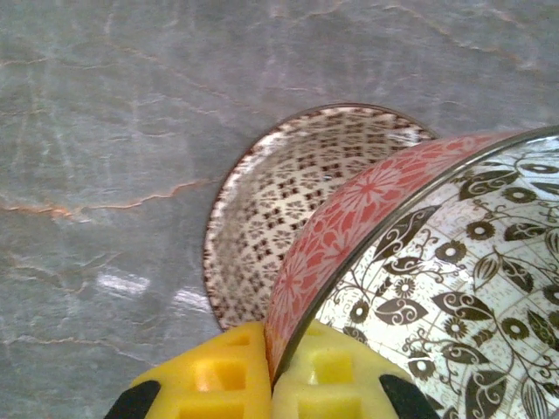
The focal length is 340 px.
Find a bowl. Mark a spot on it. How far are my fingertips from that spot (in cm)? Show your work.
Where the fingertips would meet: pixel (279, 337), depth ≈ 9.4 cm
Bowl: pixel (295, 170), depth ≈ 17.0 cm
Ahead = object depth − fingertip depth = 17.0 − 9.4 = 7.6 cm
Right of the fingertips ≈ 0.9 cm
Down from the fingertips ≈ -5.4 cm
Straight-line distance = √(ahead² + right² + down²) = √(7.6² + 0.9² + (-5.4)²) = 9.4 cm
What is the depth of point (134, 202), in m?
0.18
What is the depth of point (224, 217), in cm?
13.2
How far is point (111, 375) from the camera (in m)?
0.19
